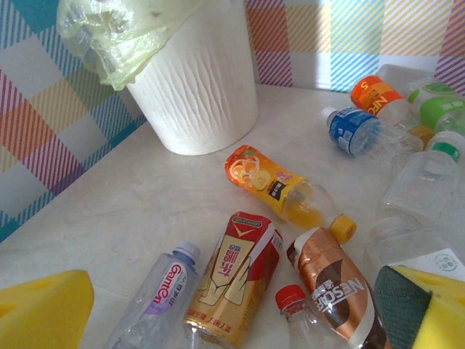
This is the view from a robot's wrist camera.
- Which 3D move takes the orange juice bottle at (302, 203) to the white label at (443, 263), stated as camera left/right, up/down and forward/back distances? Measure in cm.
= right 10.7 / down 4.7 / back 9.5
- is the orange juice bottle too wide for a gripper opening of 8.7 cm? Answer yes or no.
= no
